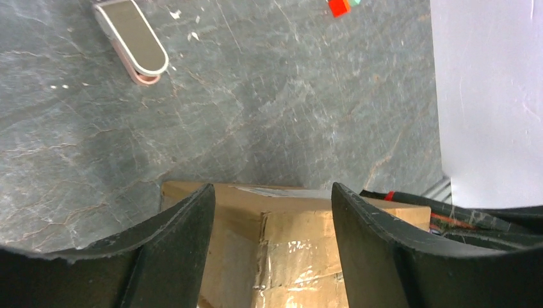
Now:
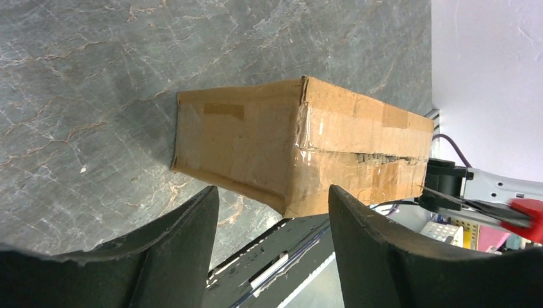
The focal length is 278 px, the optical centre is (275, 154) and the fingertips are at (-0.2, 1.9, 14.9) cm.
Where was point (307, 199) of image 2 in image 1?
out of view
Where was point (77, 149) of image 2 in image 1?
[74, 231]
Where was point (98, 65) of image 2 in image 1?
[106, 151]
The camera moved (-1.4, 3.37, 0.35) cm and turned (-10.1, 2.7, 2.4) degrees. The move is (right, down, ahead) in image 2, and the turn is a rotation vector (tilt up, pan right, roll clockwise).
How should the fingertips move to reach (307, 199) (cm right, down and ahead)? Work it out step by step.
In image 1: out of view, so can't triangulate
Estimated depth ≈ 15.7 cm
Right of the camera = (x - centre x) · depth / focal length = (307 - 275) · 15.7 / 278 = 1.8 cm
Down from the camera = (y - centre y) · depth / focal length = (199 - 154) · 15.7 / 278 = 2.5 cm
Offset = (right, down, depth) - fingertips = (1.8, 2.5, 15.7) - (-0.2, 1.9, 14.9) = (2.0, 0.6, 0.8) cm
Between the fingers? maybe
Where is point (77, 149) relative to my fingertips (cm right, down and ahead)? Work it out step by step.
In image 1: (74, 231)
Lens distortion: small
Without the rotation = (74, 231) rotated by (10.1, -2.7, -2.4) degrees = (63, 190)
Disparity in y = 190 - 149 = 41 px
Pixels from centre = 190 - 154 = 36 px
Depth = (focal length · move down - pixels from centre · move ahead) / disparity = (278 · 3.37 - 36 · 0.35) / 41 = (936.86 - 12.6) / 41 = 924.26 / 41 = 22.5 cm
Right of the camera ≈ -16.2 cm
Down from the camera ≈ -0.5 cm
Offset = (right, down, depth) - fingertips = (-16.2, -0.5, 22.5) - (-0.2, 1.9, 14.9) = (-16.0, -2.4, 7.6) cm
Between the fingers? no
